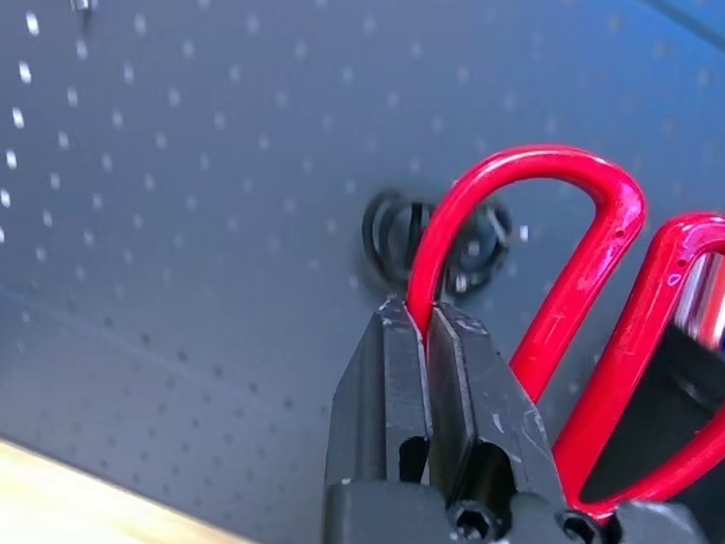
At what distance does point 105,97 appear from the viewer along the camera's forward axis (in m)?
0.271

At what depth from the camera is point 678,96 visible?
23.3 centimetres

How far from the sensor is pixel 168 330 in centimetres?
32.2

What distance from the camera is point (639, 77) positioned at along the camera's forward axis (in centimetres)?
23.2

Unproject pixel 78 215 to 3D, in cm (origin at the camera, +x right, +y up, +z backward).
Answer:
(-15.5, 3.1, -30.0)

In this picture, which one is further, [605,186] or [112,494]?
[112,494]

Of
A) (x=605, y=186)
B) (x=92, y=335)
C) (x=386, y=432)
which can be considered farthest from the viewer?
(x=92, y=335)

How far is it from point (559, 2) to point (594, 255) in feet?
0.544

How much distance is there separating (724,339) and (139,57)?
305mm

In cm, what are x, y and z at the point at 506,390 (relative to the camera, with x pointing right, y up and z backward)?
(2.4, -1.9, -8.6)

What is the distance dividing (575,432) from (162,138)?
244 millimetres

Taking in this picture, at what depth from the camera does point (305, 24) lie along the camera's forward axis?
0.243 meters

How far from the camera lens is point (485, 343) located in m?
0.099

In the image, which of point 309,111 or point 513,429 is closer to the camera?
point 513,429

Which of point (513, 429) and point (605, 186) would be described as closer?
point (513, 429)

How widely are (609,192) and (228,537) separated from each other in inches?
14.88

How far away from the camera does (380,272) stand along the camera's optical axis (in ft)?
0.902

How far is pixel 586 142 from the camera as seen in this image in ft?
0.807

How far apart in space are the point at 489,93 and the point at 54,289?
268mm

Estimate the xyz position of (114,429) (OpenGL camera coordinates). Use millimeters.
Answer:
(-167, -107, -361)

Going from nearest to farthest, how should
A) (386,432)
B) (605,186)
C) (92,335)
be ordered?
(386,432), (605,186), (92,335)

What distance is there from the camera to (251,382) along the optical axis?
32.9 cm

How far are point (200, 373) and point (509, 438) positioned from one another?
28.6 centimetres
